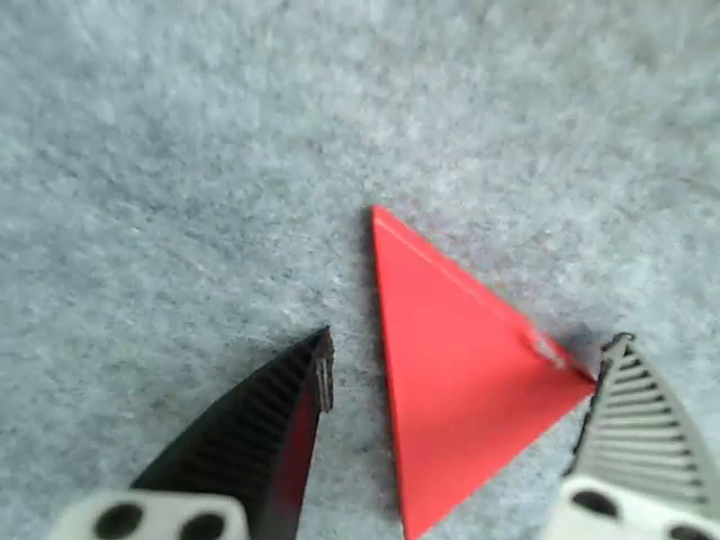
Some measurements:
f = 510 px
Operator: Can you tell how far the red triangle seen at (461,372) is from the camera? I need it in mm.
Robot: 115 millimetres
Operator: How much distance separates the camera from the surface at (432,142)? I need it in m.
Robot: 0.102 metres
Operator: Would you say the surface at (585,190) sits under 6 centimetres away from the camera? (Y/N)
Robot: N
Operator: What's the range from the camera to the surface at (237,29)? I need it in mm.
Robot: 94 millimetres
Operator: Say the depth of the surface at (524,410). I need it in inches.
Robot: 4.6 inches
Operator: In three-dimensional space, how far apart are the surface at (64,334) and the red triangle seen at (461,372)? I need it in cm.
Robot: 9.4 centimetres
